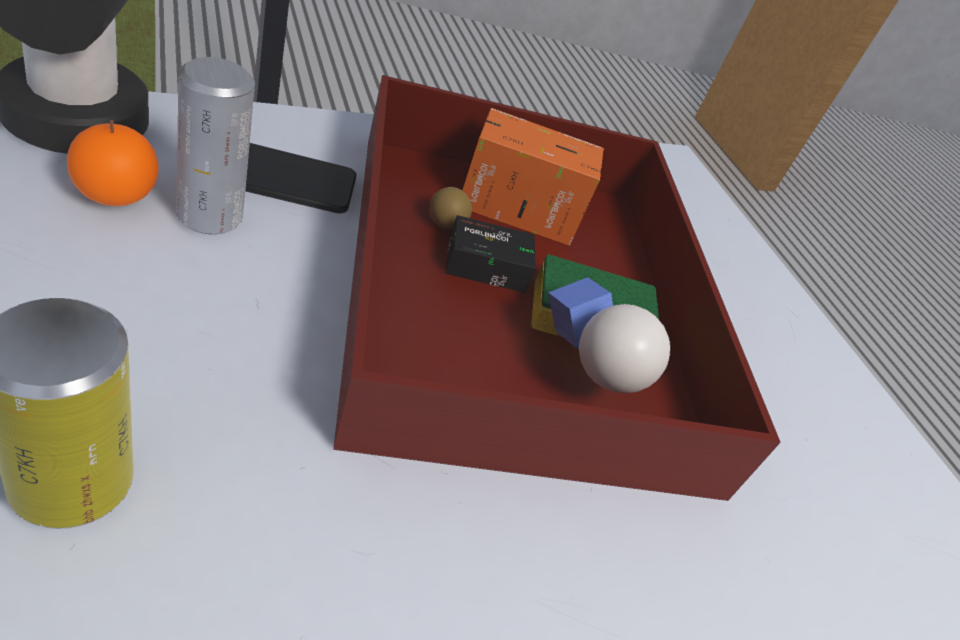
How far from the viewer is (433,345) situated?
607mm

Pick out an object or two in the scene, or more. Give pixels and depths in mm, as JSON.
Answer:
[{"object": "phone", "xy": [299, 179], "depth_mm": 705}, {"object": "ball", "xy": [449, 207], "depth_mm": 694}]

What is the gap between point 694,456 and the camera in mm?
538

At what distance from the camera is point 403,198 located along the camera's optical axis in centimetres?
73.9

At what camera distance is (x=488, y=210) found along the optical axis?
29.51 inches

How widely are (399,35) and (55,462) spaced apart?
273.2 centimetres

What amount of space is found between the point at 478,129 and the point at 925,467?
0.528 meters

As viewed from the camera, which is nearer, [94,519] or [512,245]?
[94,519]

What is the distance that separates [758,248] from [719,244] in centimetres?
5.3

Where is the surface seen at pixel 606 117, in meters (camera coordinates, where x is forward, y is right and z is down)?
(2.858, 0.474, -0.759)

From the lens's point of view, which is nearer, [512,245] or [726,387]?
[726,387]

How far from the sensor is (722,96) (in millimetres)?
2936

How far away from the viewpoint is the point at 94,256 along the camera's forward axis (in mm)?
578

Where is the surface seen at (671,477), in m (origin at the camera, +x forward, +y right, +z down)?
(0.555, 0.139, 0.115)

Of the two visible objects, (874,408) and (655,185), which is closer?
(874,408)

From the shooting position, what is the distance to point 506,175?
0.721 metres

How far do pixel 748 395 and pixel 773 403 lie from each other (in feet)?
0.422

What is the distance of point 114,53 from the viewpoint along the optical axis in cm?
64.9
